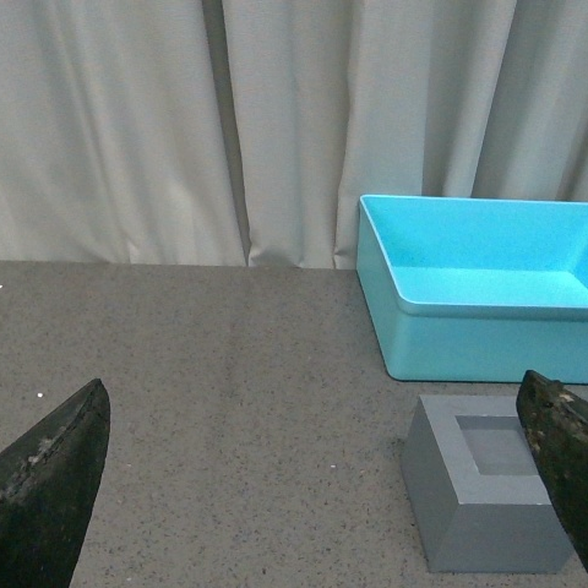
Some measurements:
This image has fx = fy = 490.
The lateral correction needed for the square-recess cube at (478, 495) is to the right.
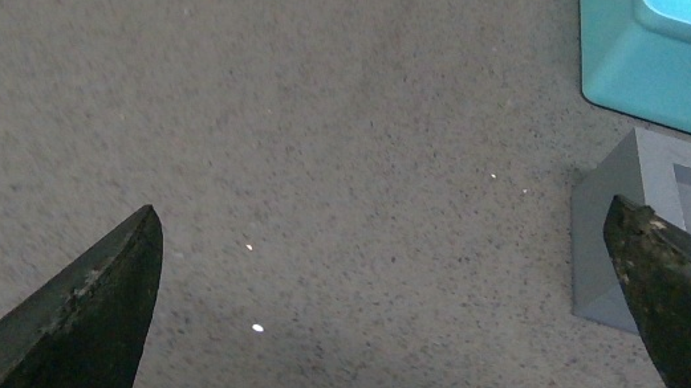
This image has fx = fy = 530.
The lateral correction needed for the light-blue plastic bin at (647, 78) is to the right.
